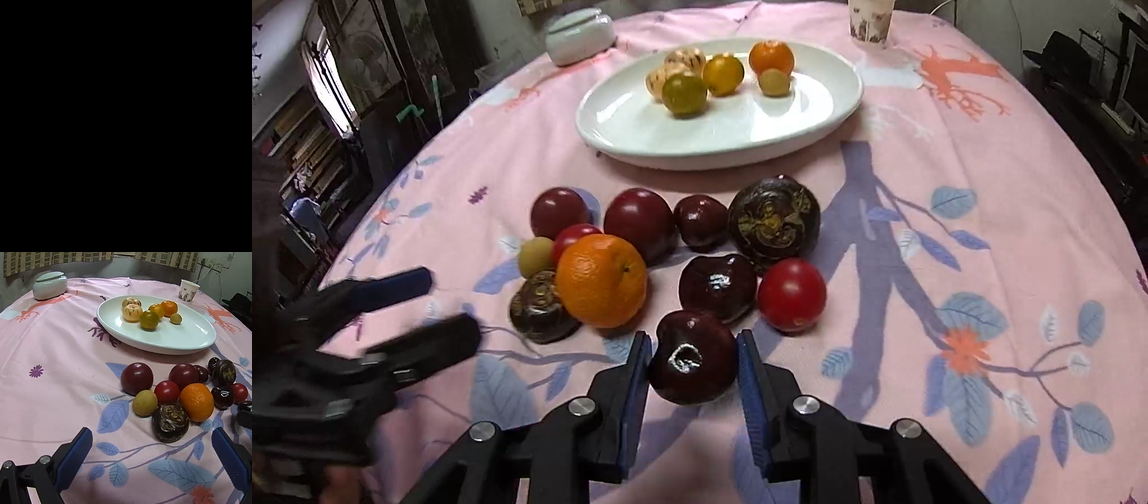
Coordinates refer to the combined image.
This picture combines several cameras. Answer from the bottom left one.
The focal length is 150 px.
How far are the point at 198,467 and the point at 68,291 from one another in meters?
0.627

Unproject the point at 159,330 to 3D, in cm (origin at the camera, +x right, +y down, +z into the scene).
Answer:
(6.7, -9.8, 29.8)

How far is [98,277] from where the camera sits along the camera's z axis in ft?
3.252

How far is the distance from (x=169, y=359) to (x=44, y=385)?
19.6 centimetres

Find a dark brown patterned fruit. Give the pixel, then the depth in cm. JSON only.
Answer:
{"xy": [170, 422], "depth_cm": 14.2}

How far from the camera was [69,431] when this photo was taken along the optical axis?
14.7 centimetres

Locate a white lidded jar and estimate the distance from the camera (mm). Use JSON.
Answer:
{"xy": [50, 285], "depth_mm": 405}

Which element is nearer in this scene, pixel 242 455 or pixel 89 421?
pixel 242 455

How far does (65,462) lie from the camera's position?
73mm

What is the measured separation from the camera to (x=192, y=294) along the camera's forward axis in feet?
1.480

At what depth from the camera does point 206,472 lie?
0.381 feet

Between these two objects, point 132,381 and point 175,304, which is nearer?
point 132,381

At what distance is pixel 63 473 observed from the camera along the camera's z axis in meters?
0.067

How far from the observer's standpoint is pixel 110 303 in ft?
1.070

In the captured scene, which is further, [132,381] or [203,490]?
[132,381]

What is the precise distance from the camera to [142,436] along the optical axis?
149mm

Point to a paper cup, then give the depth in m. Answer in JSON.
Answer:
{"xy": [189, 291], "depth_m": 0.441}

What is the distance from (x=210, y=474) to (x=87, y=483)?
120 mm

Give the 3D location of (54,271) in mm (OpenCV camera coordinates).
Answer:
(-607, -830, 888)

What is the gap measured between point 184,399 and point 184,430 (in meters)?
0.034
